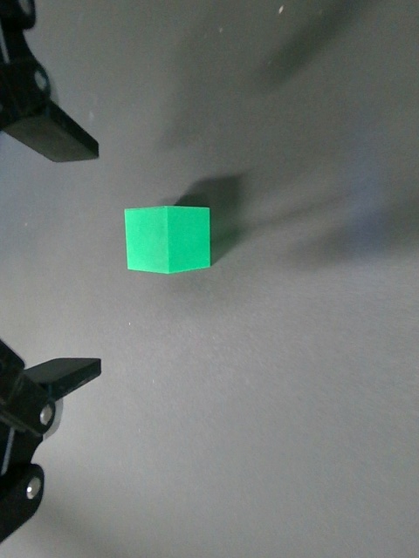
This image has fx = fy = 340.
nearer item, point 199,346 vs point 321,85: point 321,85
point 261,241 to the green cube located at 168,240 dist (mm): 49
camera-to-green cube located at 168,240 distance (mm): 174
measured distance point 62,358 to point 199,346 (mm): 89
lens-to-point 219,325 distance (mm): 204
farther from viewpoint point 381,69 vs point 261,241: point 261,241
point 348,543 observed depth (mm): 168
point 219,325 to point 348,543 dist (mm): 128
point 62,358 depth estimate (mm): 151
